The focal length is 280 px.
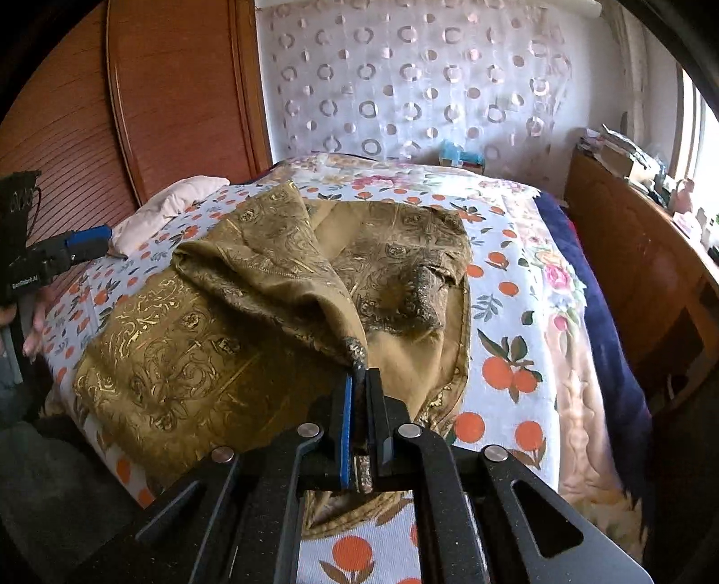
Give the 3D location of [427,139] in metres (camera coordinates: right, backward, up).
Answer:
(0.501, -1.854, 1.144)

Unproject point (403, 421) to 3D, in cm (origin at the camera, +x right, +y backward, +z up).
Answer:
(1.4, -8.5, -4.2)

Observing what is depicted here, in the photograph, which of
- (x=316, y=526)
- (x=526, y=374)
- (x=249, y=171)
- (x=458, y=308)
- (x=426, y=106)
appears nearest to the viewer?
(x=316, y=526)

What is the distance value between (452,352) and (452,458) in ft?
0.481

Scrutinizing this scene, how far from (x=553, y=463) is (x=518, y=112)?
2.161 meters

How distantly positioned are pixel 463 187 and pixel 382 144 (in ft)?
3.515

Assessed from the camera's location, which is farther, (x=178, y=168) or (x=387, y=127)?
(x=387, y=127)

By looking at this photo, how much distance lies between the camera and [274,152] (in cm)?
225.2

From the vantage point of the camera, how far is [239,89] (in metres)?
1.042

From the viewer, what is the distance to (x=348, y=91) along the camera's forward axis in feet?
5.733

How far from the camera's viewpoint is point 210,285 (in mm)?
218

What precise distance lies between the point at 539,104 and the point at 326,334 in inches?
86.80

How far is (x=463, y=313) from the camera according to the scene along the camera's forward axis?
0.232 m

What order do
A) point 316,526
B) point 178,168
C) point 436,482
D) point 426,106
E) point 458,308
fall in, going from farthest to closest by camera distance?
point 426,106 > point 178,168 > point 458,308 > point 316,526 > point 436,482

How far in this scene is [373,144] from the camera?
2002mm

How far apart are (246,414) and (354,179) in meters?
1.247

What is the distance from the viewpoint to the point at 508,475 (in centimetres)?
5.5

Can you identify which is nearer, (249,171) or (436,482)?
(436,482)

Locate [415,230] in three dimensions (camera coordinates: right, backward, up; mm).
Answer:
(65, -323, 73)

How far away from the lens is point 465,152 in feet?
5.793

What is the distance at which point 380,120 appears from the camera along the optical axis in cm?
185.1

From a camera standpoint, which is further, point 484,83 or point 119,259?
point 484,83

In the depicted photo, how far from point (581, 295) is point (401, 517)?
822mm
